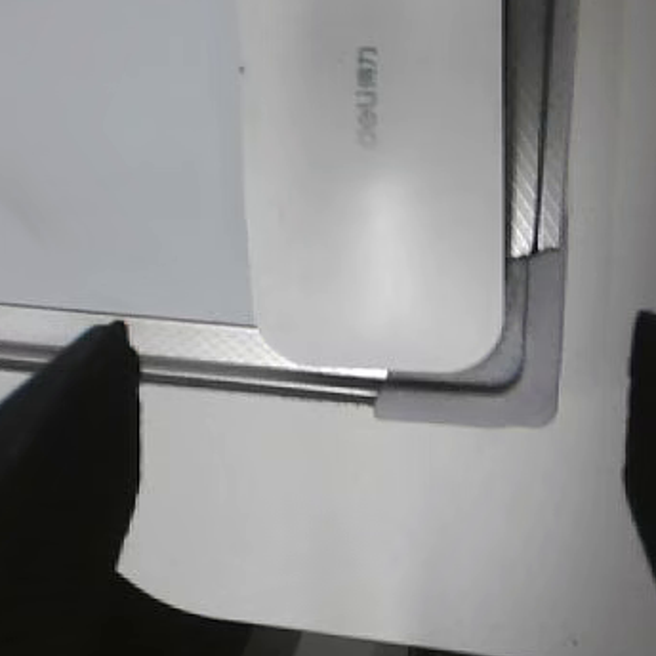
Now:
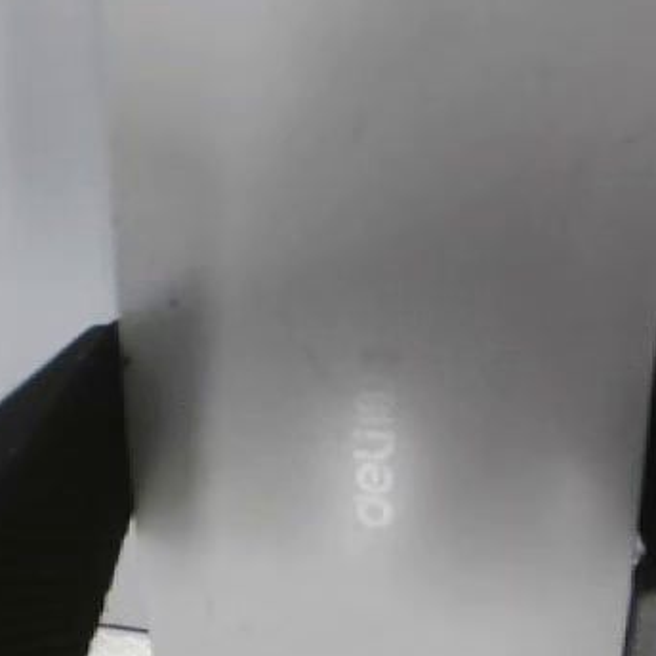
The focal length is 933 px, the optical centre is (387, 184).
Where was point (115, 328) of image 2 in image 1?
on the gripper
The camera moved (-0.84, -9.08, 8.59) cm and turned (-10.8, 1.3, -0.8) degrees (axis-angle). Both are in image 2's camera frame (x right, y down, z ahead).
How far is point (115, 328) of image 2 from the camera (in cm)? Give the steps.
Same point in image 1: it moves with the camera, so can't triangulate
Estimated depth ≈ 11.3 cm
